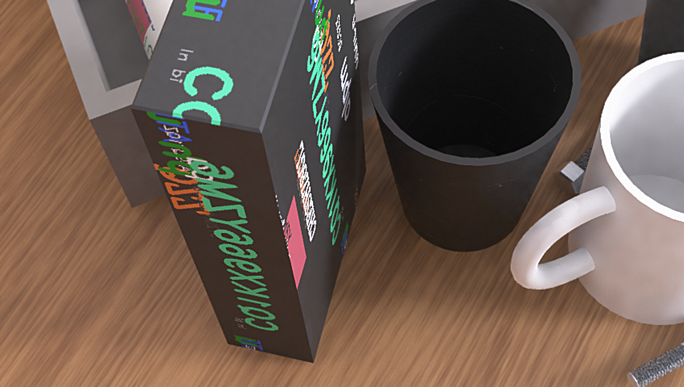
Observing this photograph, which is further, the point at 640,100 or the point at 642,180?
the point at 642,180

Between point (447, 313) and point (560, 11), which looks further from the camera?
point (560, 11)

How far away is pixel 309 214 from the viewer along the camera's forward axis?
38.7cm

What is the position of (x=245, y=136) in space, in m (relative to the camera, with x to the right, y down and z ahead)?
(-0.026, -0.015, 0.301)

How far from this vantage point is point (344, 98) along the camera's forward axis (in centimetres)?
41.1

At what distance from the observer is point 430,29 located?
0.435 meters

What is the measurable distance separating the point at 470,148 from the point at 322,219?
11.1cm

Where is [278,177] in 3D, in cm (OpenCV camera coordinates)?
(-1.8, -0.5, 32.8)

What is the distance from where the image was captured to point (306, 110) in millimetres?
349

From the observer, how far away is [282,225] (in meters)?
0.347

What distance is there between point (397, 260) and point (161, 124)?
0.638 ft

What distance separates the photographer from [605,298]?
0.460 meters

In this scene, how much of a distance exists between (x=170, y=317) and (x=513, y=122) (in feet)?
0.545

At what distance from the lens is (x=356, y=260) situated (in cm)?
48.2

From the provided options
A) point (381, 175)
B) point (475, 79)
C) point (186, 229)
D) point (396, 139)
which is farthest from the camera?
point (381, 175)

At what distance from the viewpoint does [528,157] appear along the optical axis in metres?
0.395

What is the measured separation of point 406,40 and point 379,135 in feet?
0.282
